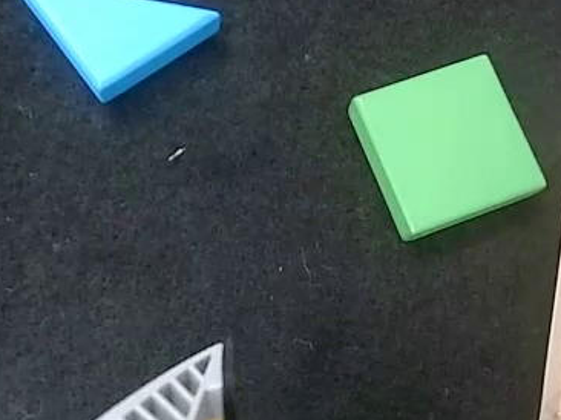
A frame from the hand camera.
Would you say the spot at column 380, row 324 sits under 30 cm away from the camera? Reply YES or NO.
YES.
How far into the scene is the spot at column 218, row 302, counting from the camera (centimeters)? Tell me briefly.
15.6 cm or so.
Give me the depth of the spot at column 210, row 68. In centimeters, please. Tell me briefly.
Around 16.9 cm.
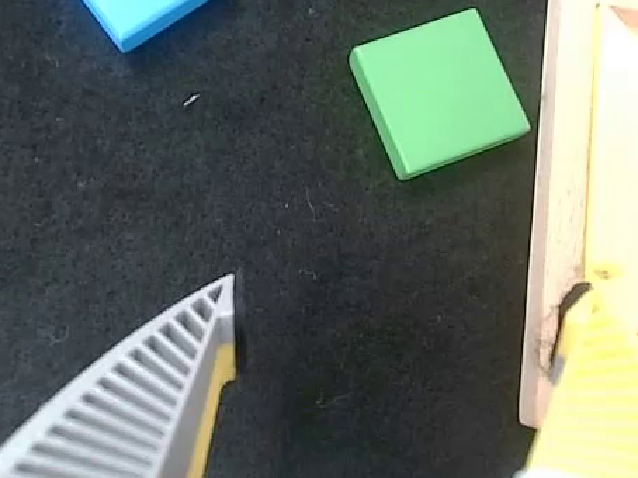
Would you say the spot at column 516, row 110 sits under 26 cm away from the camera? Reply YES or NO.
YES.
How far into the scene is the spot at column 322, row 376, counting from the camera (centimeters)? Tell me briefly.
15.4 cm or so.
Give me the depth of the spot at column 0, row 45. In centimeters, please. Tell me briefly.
Around 15.4 cm.
